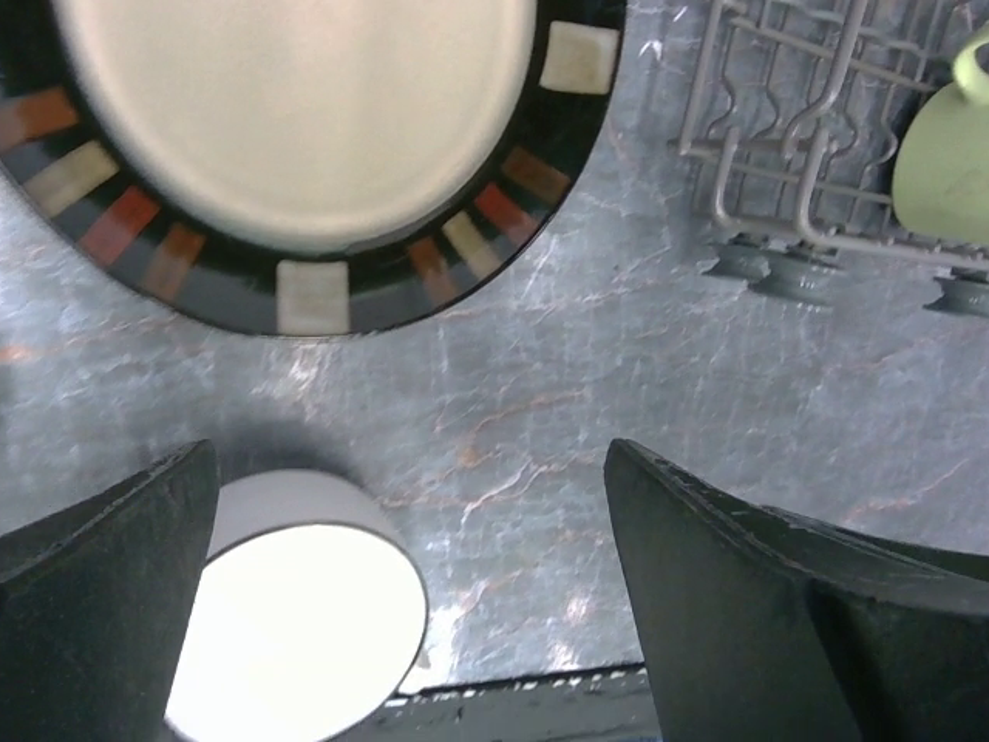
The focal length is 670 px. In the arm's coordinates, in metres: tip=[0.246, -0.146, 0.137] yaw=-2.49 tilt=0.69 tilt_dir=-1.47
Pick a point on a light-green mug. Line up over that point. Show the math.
Light-green mug: at (980, 161)
Where the gripper would land: (302, 346)
Gap right in the image ≈ 0.324 m
Gap up in the image ≈ 0.061 m
Image right, in the arm's axes = (cos(yaw), sin(yaw)) = (cos(-2.49), sin(-2.49)) = (-0.795, -0.606)
Image up, in the arm's axes = (-sin(yaw), cos(yaw)) = (0.606, -0.795)
Move = gap right × image right + gap up × image up = 0.324 × (-0.795, -0.606) + 0.061 × (0.606, -0.795) = (-0.221, -0.245) m
Target = tip + move = (0.246, -0.146) + (-0.221, -0.245) = (0.025, -0.391) m
Length of the move = √((-0.221)² + (-0.245)²) = 0.330 m
Lined up already (within 0.02 m)? 0.330 ≥ 0.02, so no
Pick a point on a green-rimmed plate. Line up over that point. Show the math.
Green-rimmed plate: at (257, 285)
Where the gripper would land: (302, 346)
Gap right in the image ≈ -0.014 m
Gap up in the image ≈ 0.022 m
Image right, in the arm's axes = (cos(yaw), sin(yaw)) = (cos(-2.49), sin(-2.49)) = (-0.795, -0.606)
Image up, in the arm's axes = (-sin(yaw), cos(yaw)) = (0.606, -0.795)
Move = gap right × image right + gap up × image up = -0.014 × (-0.795, -0.606) + 0.022 × (0.606, -0.795) = (0.024, -0.009) m
Target = tip + move = (0.246, -0.146) + (0.024, -0.009) = (0.270, -0.155) m
Length of the move = √(0.024² + (-0.009)²) = 0.026 m
Lined up already (within 0.02 m)? 0.026 ≥ 0.02, so no
